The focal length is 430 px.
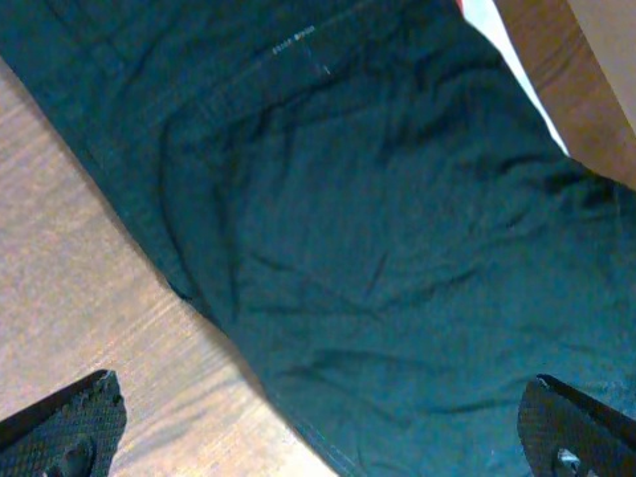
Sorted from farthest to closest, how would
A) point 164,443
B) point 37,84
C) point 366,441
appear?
1. point 366,441
2. point 164,443
3. point 37,84

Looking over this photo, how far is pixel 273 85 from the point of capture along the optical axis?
253mm

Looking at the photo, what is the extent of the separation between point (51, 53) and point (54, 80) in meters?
0.013

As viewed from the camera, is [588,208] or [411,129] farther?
[588,208]

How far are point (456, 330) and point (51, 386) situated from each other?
10.12 inches

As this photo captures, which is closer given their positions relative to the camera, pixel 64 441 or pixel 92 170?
pixel 64 441

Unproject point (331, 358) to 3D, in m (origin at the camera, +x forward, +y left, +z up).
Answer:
(0.276, -0.009, -0.077)

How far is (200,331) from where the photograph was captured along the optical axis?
0.873ft

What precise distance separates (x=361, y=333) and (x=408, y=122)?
13.9 centimetres

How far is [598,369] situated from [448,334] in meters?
0.153

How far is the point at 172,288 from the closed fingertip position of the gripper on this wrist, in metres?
0.178

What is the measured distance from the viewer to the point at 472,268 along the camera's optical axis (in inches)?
11.77

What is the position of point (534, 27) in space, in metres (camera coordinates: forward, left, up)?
(0.333, -0.170, 0.166)

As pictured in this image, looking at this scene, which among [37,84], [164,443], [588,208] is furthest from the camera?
[588,208]

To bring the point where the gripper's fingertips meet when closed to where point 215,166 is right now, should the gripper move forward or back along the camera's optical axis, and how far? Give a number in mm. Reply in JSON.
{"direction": "forward", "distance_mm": 150}

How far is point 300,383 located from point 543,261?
0.650 ft

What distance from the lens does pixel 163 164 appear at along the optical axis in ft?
0.781

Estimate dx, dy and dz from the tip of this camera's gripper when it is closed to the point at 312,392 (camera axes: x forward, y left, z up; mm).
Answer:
(178, 4, -63)

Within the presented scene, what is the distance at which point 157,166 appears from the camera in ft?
0.783

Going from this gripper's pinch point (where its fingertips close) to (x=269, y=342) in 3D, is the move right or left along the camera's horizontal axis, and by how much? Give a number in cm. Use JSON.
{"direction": "left", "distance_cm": 3.0}

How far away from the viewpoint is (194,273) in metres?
0.244

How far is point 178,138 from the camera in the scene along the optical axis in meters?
0.240

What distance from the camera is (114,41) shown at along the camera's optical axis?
0.228 meters

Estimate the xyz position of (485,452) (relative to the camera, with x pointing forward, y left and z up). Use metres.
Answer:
(0.326, -0.128, -0.164)

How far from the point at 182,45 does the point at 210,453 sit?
0.246 metres

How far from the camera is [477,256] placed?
0.299 metres
